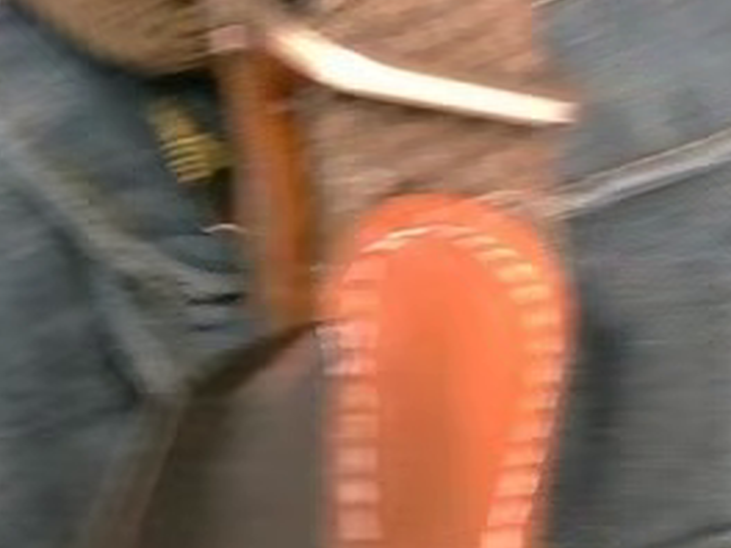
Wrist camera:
1. In this picture, how far from the camera is the buckle near (369,65)? Give it in inches.
4.6 in
2. In this picture, how far from the camera is pixel (101,117)? Give it in inches.
5.8 in
3. In this picture, how far from the camera is pixel (353,239)? Give it in inches.
4.5 in
4. In this picture, how far from the camera is pixel (253,441)? Give it in inches.
3.2 in
5. In this picture, how far from the camera is pixel (4,327)? Give it in inches.
5.5 in
6. In this picture, how far from the camera is pixel (347,446)? Give it in inches.
4.3 in
7. Range to pixel (109,112)? Give it in inches.
5.9 in
